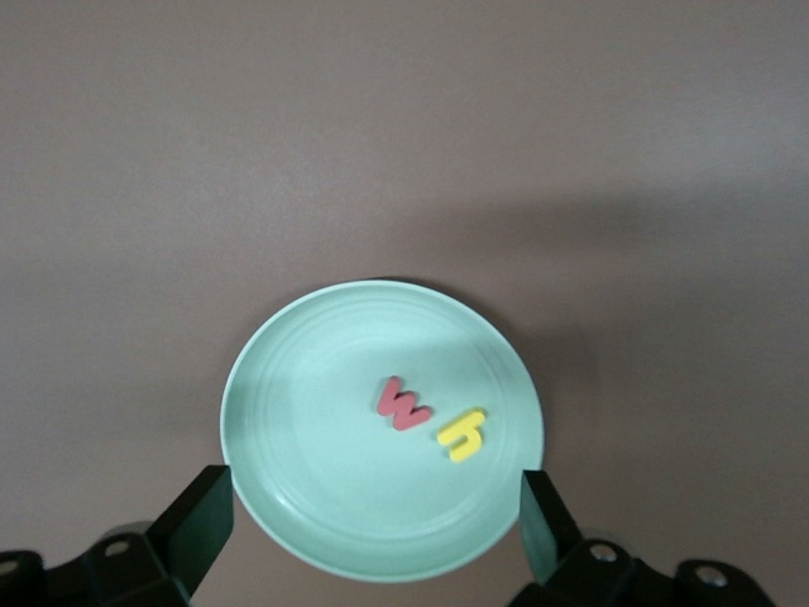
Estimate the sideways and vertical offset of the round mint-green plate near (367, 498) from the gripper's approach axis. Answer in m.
0.018 m left, 0.082 m down
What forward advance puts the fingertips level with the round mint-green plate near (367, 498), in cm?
16.3 cm
